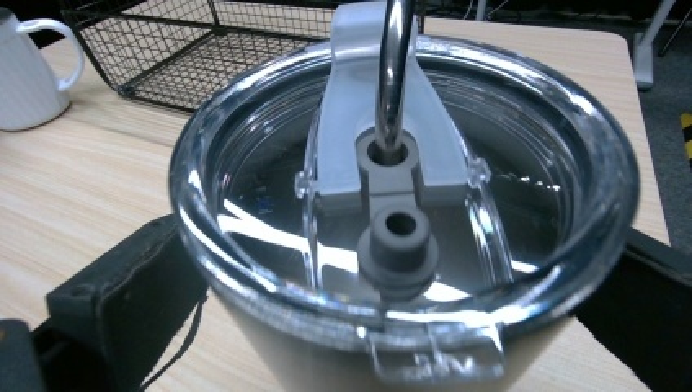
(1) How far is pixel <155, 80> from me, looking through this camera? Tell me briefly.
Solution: In this image, the depth of pixel <155, 80> is roughly 17.5in.
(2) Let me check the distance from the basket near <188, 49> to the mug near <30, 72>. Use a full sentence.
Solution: Measured in 3D, the distance from the basket near <188, 49> to the mug near <30, 72> is 7.5in.
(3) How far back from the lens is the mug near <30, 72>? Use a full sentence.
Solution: From the viewpoint of this photo, the mug near <30, 72> is 14.5in away.
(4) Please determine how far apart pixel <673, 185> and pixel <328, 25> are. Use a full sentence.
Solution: In the real scene, pixel <673, 185> and pixel <328, 25> are separated by 47.3in, point to point.
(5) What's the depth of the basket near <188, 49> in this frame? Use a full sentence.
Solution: The photo places the basket near <188, 49> at a depth of 19.8in.
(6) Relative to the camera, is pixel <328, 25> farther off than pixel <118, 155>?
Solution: Yes.
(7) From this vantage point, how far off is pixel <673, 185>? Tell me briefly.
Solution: The camera depth at pixel <673, 185> is 43.0in.
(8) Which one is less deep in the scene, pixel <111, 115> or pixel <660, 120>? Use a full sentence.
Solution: Comparing how far pixel <111, 115> and pixel <660, 120> are from the camera, the nearer is pixel <111, 115>.
